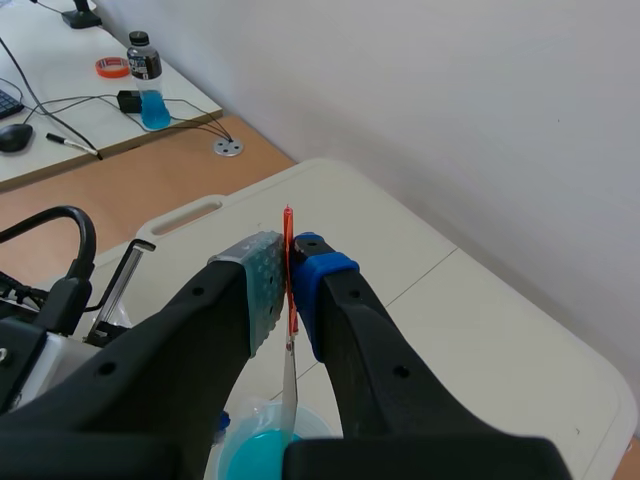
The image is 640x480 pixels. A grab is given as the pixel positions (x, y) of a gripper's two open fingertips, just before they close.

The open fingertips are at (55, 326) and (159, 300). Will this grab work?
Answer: No

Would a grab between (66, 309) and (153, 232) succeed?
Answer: No

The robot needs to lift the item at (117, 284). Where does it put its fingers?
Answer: [[96, 272], [163, 317]]

